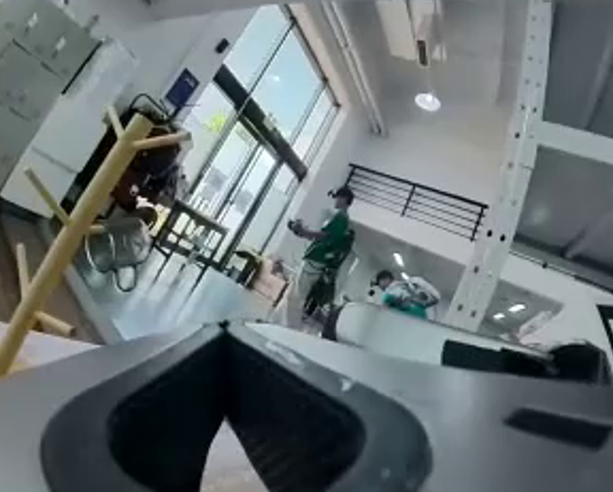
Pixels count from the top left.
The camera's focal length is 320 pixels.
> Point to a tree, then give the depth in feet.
(47, 260), 0.8 feet
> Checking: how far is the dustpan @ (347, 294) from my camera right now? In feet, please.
Not in frame
